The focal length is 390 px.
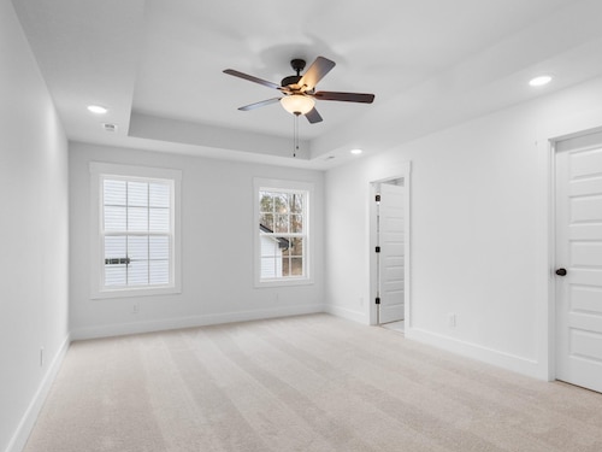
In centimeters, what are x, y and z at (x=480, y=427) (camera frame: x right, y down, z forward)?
(117, 131, 245)

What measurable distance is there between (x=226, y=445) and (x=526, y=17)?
3.39 m

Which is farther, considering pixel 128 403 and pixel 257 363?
pixel 257 363

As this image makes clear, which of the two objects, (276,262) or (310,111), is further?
(276,262)

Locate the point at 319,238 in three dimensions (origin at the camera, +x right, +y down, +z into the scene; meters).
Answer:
(0.33, 0.21, 6.67)

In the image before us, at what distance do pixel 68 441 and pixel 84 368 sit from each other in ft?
5.08

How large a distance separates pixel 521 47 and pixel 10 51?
3.23 m

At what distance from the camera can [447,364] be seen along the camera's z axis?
3734 millimetres

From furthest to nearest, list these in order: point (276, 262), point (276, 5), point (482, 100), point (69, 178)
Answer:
point (276, 262)
point (69, 178)
point (482, 100)
point (276, 5)

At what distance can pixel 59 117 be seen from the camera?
13.3ft

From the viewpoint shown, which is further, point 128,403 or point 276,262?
point 276,262

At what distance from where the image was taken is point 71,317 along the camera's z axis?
498 centimetres

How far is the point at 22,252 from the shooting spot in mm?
2484

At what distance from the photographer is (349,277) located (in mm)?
6079

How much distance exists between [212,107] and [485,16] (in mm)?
3008

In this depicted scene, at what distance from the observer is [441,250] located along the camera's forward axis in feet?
14.3

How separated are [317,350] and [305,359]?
1.20 ft

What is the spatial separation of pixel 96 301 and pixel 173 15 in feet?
12.4

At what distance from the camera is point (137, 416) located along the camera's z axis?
281 centimetres

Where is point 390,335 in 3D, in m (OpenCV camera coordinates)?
(1.16, 1.41, 4.95)

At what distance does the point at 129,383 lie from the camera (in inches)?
136

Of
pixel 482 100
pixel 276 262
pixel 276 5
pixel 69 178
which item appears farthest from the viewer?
pixel 276 262

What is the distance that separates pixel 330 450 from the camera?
2.26 m
